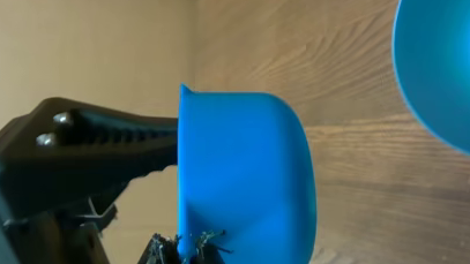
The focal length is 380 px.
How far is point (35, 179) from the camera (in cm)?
11.2
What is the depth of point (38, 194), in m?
0.113
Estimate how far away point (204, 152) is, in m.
0.118
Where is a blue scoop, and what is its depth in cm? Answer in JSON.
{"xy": [245, 168], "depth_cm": 11.7}
